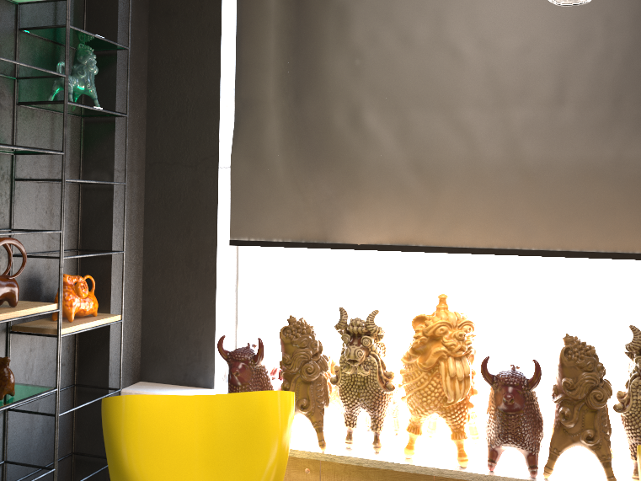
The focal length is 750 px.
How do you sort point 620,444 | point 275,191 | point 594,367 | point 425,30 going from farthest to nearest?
point 275,191
point 425,30
point 620,444
point 594,367

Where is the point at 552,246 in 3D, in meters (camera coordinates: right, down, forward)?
(1.03, 0.02, 3.38)

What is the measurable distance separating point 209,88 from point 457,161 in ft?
4.41

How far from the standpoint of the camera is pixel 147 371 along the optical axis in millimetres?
4009

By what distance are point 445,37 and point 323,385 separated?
66.7 inches

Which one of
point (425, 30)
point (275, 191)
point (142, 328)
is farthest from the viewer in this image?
point (142, 328)

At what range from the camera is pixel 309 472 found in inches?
122

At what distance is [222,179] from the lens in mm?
3892

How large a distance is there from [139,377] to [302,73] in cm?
183

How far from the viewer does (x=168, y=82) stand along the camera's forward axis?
12.8 feet

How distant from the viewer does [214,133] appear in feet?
12.6

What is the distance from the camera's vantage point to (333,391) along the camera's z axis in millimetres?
3332

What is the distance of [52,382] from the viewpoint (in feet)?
11.8

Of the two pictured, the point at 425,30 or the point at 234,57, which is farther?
the point at 234,57

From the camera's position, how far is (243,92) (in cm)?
379

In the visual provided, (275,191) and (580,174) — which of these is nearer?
(580,174)

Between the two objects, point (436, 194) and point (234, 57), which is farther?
point (234, 57)

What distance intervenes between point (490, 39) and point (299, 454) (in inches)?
79.5

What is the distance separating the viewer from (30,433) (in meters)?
3.47

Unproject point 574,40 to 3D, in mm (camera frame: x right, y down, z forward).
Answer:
(1137, -893, 3309)

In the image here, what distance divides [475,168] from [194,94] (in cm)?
150

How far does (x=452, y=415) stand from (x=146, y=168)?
208 centimetres

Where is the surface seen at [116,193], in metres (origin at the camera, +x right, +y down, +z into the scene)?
(-1.03, -0.24, 3.72)
